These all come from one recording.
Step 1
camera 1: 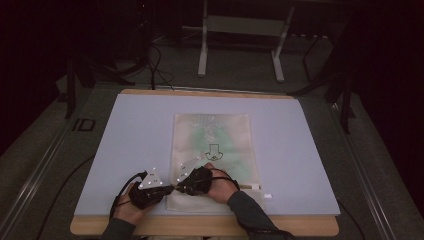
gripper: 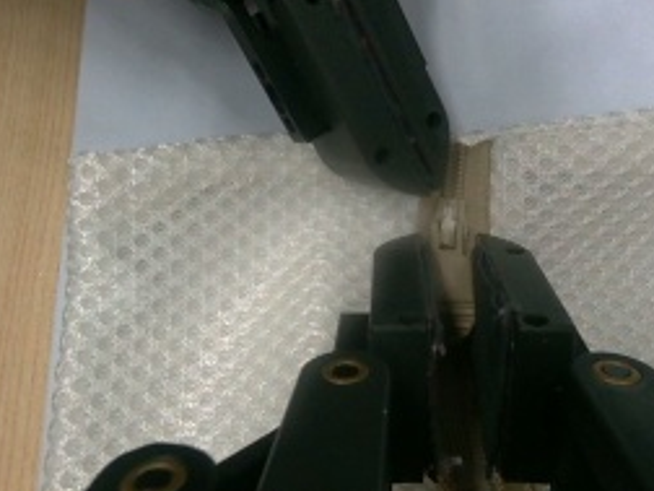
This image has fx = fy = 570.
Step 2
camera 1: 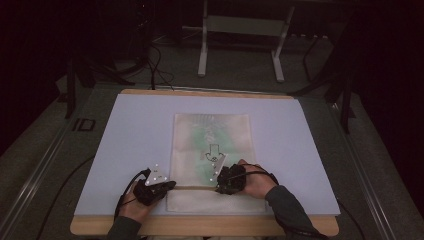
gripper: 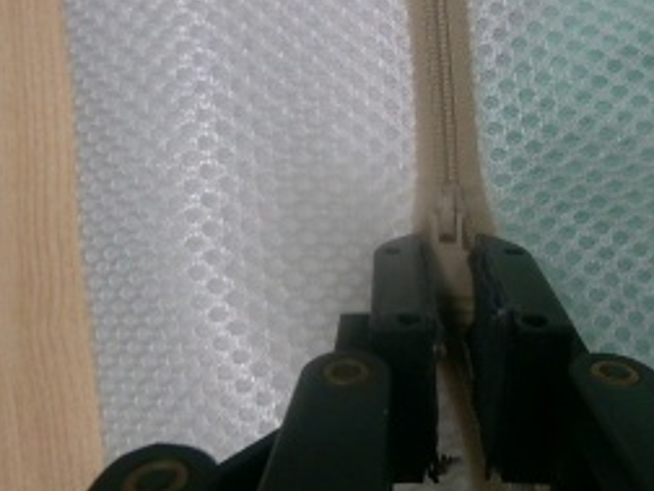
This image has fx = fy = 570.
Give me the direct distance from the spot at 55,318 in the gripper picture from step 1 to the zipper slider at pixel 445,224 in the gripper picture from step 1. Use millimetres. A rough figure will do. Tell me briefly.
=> About 97 mm.
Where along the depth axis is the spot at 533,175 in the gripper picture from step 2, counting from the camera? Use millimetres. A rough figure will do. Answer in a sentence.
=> It's 119 mm away.
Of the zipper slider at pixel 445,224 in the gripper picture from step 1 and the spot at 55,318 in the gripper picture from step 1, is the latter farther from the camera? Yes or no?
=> yes
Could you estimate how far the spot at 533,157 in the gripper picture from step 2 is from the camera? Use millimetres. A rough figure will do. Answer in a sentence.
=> It's roughly 120 mm from the lens.
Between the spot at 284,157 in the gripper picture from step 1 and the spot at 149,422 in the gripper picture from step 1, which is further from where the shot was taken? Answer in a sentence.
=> It would be the spot at 284,157 in the gripper picture from step 1.
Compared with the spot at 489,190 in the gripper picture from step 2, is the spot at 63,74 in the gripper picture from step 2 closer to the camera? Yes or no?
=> no
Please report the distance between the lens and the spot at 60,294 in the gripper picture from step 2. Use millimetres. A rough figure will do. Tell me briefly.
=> 146 mm.
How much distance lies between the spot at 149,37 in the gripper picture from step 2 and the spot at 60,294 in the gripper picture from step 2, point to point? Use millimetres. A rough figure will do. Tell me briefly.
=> Straight line: 65 mm.
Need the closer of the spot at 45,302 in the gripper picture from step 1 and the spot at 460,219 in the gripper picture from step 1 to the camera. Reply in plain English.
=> Should be the spot at 460,219 in the gripper picture from step 1.
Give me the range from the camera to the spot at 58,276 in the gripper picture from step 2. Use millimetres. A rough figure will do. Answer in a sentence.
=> It's 146 mm away.
